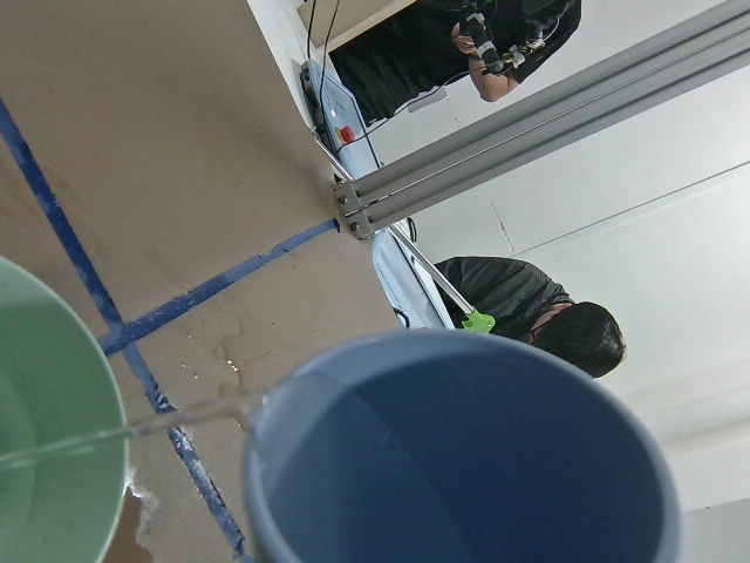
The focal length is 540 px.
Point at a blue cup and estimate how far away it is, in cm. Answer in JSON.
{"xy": [379, 450], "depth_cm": 19.0}
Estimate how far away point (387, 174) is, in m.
0.590
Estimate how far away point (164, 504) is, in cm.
25.2
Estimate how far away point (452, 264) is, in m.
1.617
